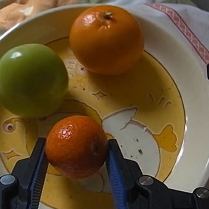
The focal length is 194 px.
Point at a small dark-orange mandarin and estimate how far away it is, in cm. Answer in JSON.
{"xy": [76, 146], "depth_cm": 9.5}
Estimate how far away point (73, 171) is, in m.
0.096
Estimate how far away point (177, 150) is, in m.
0.132
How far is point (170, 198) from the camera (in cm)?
6.2
